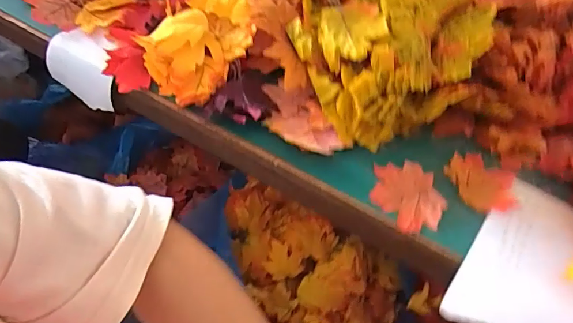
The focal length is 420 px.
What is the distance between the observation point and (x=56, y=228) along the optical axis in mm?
263

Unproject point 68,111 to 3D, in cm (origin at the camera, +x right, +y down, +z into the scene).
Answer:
(-68.5, -15.9, 133.6)

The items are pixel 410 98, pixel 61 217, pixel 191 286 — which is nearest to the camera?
pixel 61 217

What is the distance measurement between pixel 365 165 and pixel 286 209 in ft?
1.641

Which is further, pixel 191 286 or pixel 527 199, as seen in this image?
pixel 527 199

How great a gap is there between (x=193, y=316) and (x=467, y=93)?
40.5 centimetres

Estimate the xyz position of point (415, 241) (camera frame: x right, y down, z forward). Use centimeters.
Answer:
(14.1, 8.8, 46.6)

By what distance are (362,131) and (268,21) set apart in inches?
7.98

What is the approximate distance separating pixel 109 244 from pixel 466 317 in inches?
13.07

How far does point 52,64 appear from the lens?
67.2 cm

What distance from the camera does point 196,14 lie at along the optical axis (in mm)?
601

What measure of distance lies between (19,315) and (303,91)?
1.389 feet

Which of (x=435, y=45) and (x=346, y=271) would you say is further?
(x=346, y=271)

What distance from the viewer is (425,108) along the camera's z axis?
1.802 ft

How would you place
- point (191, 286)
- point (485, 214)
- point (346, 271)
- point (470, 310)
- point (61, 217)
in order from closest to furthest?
point (61, 217) → point (191, 286) → point (470, 310) → point (485, 214) → point (346, 271)

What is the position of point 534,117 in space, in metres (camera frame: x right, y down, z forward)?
(0.314, -0.056, 0.538)

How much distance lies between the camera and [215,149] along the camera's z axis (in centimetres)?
58.1

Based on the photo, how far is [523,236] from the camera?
0.468m

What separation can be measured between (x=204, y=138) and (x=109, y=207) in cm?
28.4

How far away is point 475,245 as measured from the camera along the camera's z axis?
1.476ft

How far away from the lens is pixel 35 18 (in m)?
0.675

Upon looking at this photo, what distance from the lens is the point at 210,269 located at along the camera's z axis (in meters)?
0.325
